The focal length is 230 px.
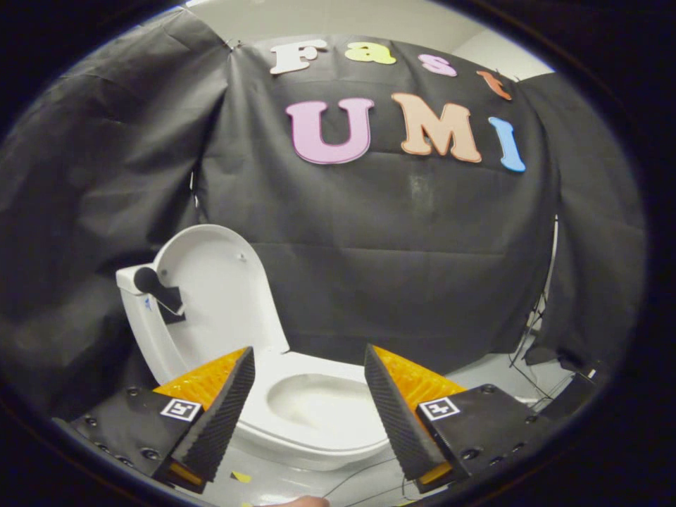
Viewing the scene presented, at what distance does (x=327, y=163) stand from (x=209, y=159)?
1.472ft

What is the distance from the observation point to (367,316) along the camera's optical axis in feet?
2.52

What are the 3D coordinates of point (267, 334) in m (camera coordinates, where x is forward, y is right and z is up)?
(0.559, -0.186, -0.249)

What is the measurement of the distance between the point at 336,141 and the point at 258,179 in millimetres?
310

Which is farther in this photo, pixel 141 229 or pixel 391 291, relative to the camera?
pixel 391 291

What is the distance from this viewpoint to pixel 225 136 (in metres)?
0.70

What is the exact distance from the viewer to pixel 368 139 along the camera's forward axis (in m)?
0.67

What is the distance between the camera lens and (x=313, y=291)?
77.3 centimetres

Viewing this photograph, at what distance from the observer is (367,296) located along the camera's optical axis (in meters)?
0.76

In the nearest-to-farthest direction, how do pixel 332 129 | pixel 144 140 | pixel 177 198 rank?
pixel 144 140, pixel 177 198, pixel 332 129

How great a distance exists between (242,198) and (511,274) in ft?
3.51

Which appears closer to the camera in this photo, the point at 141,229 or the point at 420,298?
the point at 141,229

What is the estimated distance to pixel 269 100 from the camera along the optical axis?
680mm

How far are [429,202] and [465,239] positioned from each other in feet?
0.63

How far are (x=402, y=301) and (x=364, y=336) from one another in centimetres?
20.1

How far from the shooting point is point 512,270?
0.72 metres

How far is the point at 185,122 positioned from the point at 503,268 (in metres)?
1.29

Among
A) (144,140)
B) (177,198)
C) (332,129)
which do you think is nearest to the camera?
(144,140)

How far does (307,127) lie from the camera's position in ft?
2.25

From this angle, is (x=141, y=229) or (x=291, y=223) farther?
(x=291, y=223)

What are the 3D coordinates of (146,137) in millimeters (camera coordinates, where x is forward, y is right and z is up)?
(418, -557, 416)

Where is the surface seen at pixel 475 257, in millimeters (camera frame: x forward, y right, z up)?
(715, 489, -10)

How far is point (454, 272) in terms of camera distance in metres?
0.73
